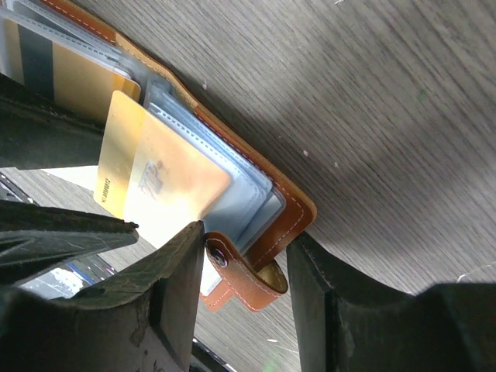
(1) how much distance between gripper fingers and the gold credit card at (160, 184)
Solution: Roughly 4.2 cm
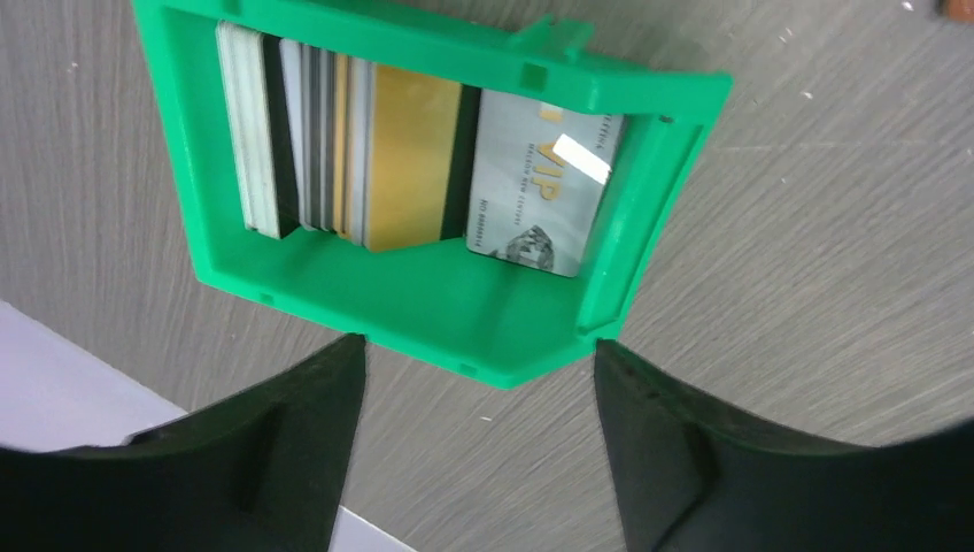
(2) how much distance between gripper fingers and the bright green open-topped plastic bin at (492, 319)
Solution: Roughly 5.9 cm
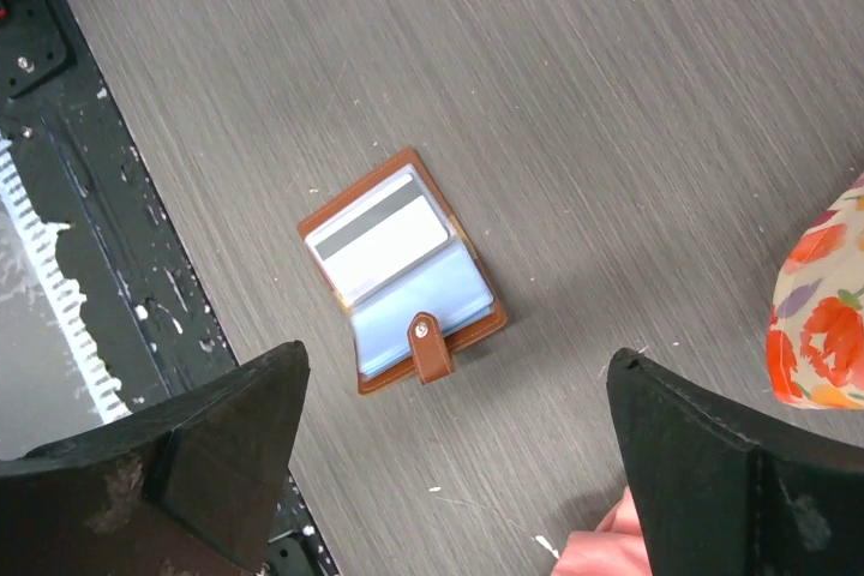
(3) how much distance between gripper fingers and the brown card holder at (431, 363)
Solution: Roughly 15.2 cm
